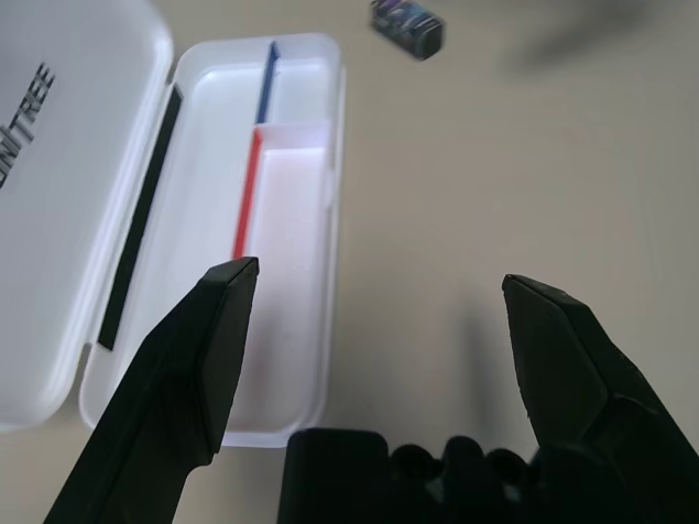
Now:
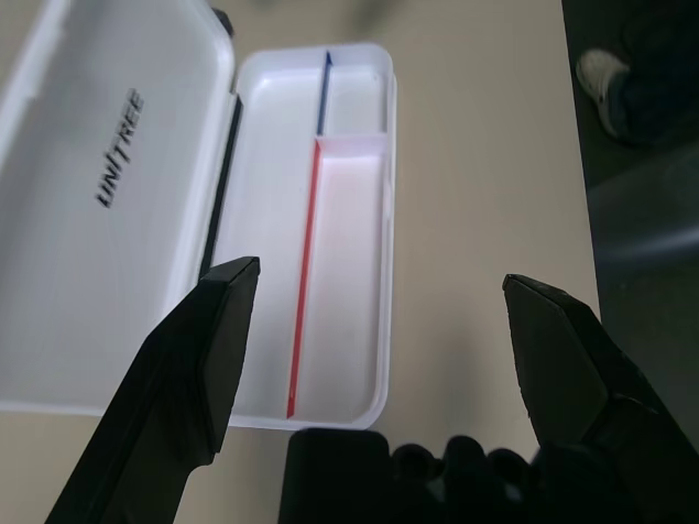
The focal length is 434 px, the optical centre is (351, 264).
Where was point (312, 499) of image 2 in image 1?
on the gripper
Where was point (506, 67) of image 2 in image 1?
out of view
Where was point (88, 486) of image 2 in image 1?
on the gripper
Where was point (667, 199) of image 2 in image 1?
out of view
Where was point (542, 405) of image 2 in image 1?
on the gripper
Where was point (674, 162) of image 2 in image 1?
out of view
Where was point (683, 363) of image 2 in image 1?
out of view
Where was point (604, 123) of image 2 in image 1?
out of view
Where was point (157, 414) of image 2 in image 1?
on the gripper
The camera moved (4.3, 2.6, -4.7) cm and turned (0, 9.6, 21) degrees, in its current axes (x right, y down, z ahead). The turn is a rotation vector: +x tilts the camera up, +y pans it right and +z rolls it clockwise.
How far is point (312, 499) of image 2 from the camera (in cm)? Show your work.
In image 1: it moves with the camera, so can't triangulate
Depth by eye ≈ 5.4 cm
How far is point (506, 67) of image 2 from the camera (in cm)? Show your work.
In image 1: out of view, so can't triangulate
Depth by eye ≈ 23.5 cm
